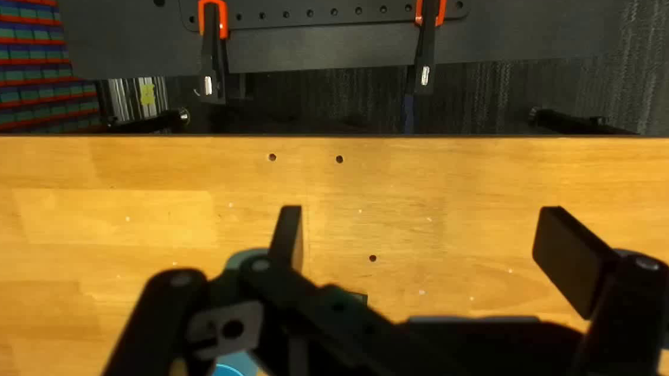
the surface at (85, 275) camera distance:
609 mm
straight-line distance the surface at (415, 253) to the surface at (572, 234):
403 mm
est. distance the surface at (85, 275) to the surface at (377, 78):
975 mm
